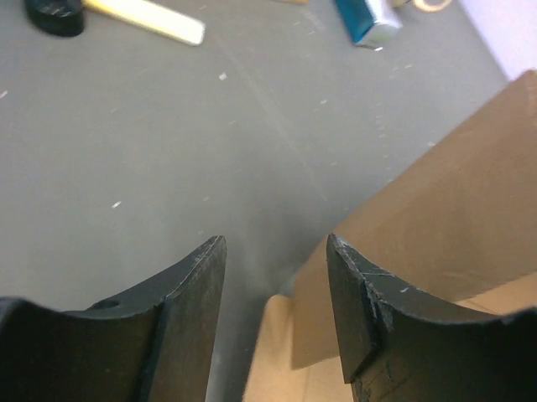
Prompt: Camera's-eye view: which sideways move, left or right, would risk hitting the yellow marker seen at (149, 16)?
Response: Left.

Prompt: If you faced the camera, which of your ears, right or left, would be nearer to the yellow marker seen at (149, 16)?
Response: Right.

